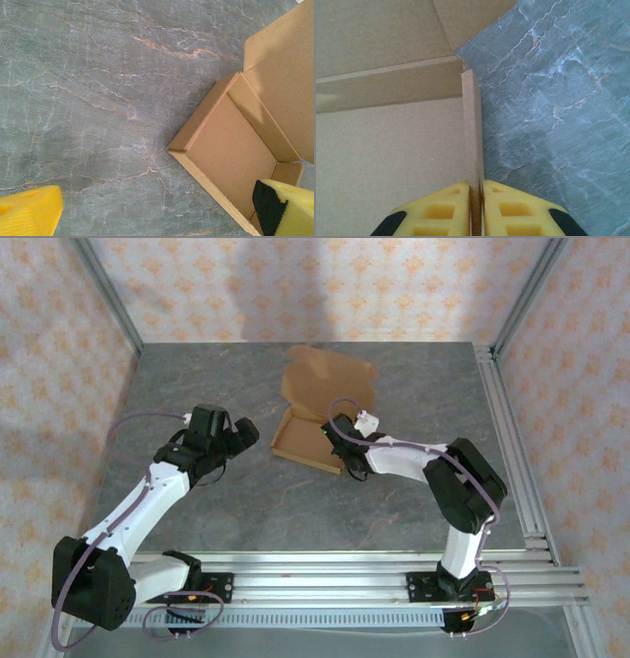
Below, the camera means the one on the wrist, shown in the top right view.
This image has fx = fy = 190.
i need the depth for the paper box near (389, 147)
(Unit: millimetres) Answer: The paper box near (389, 147) is at a depth of 138 mm.
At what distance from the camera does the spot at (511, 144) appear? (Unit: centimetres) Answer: The distance between the lens and the spot at (511, 144) is 12.3 cm.
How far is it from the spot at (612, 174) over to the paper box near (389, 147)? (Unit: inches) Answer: Between the spot at (612, 174) and the paper box near (389, 147), the distance is 5.6 in.
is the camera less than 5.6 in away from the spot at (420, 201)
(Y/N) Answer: Y
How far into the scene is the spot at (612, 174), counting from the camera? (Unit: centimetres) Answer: The range from the camera to the spot at (612, 174) is 10.6 cm.
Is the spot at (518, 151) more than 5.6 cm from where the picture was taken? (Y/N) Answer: Y
